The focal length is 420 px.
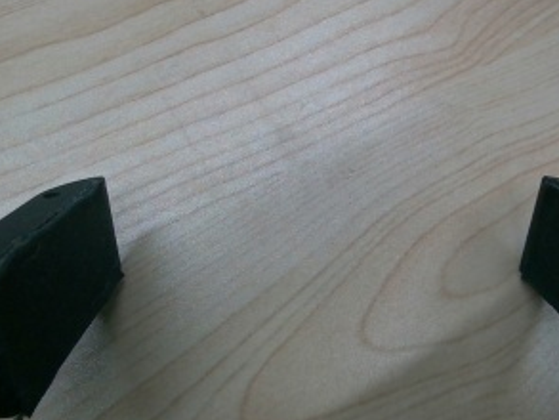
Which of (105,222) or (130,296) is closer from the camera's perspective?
(105,222)

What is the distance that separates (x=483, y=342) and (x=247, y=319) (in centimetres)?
6.2

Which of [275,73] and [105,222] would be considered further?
[275,73]

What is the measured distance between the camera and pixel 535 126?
0.13 meters

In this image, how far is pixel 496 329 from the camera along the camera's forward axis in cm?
10.6

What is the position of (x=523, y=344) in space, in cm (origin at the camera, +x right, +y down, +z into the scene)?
(6.4, 3.5, 10.5)

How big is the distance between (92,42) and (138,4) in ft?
0.07

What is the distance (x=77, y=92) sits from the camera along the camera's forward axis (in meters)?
0.13

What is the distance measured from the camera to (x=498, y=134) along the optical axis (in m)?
0.12

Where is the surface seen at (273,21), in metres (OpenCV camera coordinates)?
(-0.002, -0.063, 0.138)

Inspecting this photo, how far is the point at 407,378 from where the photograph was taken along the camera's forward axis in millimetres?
102

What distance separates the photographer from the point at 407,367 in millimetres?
103

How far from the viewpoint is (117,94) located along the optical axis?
13.0 centimetres

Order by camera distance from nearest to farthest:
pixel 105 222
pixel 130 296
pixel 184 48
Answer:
pixel 105 222, pixel 130 296, pixel 184 48

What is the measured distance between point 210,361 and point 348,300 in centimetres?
3.8

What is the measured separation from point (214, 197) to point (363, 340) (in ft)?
0.18

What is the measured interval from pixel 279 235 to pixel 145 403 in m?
0.05

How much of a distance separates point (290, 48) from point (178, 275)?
0.08 m

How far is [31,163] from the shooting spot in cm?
12.3

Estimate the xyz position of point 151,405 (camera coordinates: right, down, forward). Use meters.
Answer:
(-0.031, 0.047, 0.102)

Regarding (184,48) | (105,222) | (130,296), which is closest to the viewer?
(105,222)

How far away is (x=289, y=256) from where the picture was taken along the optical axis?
114mm

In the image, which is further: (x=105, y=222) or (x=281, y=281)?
(x=281, y=281)
